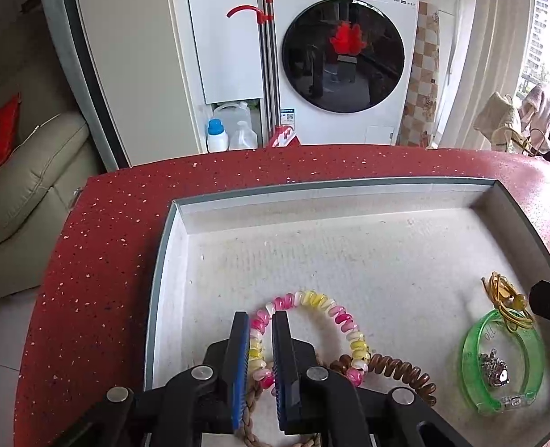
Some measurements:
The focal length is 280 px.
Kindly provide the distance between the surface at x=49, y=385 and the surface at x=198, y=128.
821 millimetres.
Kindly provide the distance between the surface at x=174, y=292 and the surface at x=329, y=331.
97 millimetres.
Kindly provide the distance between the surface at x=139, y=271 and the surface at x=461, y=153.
389 millimetres.
